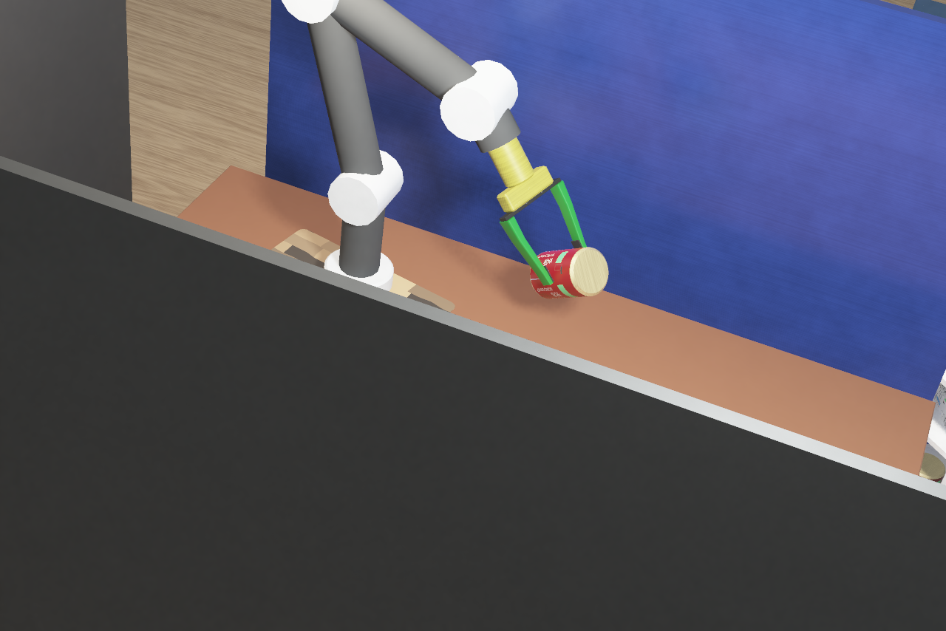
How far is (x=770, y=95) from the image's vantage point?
2.36 meters

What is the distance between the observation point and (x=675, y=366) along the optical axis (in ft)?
7.76

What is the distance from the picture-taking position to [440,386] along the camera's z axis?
1.53 meters

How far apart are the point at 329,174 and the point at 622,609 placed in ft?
4.54

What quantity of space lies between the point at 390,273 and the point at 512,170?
33.2 cm

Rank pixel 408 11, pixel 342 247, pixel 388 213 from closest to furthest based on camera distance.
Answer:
1. pixel 342 247
2. pixel 408 11
3. pixel 388 213

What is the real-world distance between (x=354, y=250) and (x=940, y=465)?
1.64 metres

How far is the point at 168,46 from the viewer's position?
4.74 metres

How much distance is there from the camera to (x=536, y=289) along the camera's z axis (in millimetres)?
2280

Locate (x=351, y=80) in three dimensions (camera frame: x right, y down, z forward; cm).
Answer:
(-18.1, -34.9, 219.1)

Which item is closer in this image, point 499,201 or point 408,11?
point 499,201

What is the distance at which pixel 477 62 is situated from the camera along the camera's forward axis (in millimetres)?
2192

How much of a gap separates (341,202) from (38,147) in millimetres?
548

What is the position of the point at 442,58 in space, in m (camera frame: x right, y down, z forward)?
(-0.044, -0.374, 2.136)

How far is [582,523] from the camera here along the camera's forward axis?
156.9 centimetres

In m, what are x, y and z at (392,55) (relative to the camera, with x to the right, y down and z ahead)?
(-0.118, -0.377, 2.138)

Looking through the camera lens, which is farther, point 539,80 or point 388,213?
point 388,213

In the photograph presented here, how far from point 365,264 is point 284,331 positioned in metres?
0.81

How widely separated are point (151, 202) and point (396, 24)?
6.913ft

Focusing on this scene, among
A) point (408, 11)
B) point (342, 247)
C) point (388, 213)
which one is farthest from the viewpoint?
point (388, 213)

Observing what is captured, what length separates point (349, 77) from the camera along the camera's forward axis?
7.176 feet

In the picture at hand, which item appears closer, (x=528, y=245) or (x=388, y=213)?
(x=528, y=245)

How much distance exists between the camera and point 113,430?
178.2 centimetres
